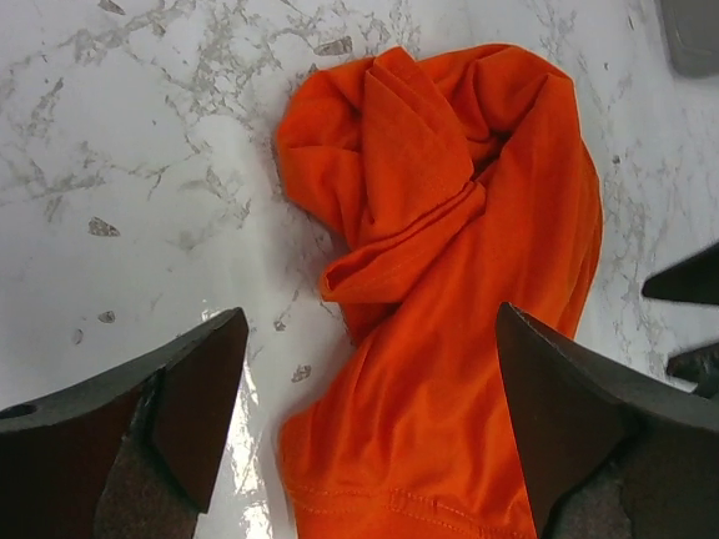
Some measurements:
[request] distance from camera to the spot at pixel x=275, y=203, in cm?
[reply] approximately 22.8 centimeters
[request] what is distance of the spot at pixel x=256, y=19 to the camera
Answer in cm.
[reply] approximately 23.0 centimeters
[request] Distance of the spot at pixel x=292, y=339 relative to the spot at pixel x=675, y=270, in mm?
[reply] approximately 223 millimeters
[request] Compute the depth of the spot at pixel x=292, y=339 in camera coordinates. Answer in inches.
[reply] approximately 9.0 inches
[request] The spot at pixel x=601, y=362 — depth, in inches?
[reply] approximately 3.9 inches
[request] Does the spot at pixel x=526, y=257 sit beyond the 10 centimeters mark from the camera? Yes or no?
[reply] yes
